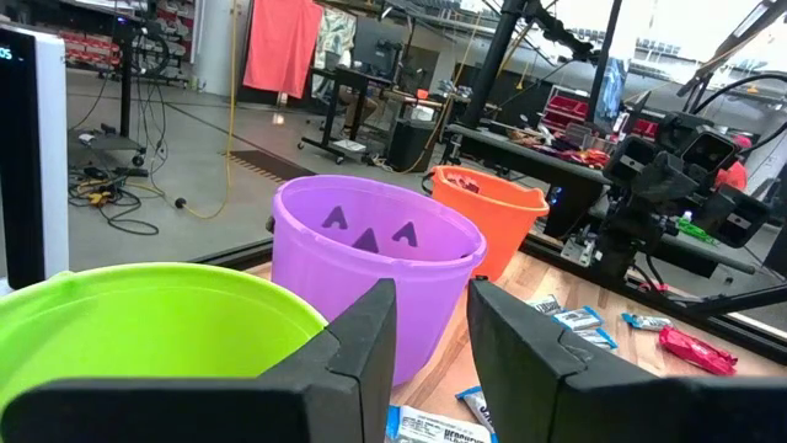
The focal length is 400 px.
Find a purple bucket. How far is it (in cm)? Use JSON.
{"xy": [364, 231], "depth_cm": 41.5}
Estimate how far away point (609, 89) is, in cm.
113.9
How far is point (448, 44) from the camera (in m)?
4.413
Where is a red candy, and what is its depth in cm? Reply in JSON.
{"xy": [692, 350], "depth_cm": 51.5}
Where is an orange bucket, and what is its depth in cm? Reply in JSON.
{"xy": [504, 208], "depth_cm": 47.5}
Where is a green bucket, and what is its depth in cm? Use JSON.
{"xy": [151, 319], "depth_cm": 21.2}
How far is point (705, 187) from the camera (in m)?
0.492
